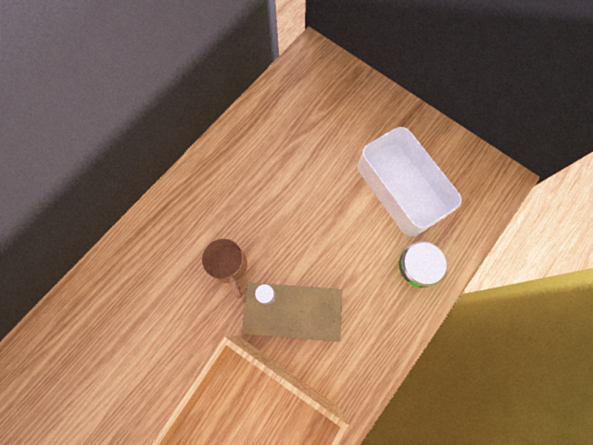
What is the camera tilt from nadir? roughly 16°
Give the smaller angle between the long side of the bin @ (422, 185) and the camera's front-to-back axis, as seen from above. roughly 32°
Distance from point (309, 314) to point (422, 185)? roughly 0.352 m
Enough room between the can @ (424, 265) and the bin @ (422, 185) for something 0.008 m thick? yes
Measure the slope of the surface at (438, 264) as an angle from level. roughly 0°
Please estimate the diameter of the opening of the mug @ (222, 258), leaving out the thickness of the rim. roughly 0.072 m
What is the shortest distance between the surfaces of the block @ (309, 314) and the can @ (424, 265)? roughly 0.121 m
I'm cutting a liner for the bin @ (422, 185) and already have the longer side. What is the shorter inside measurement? roughly 0.104 m
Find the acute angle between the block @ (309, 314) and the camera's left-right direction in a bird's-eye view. roughly 4°
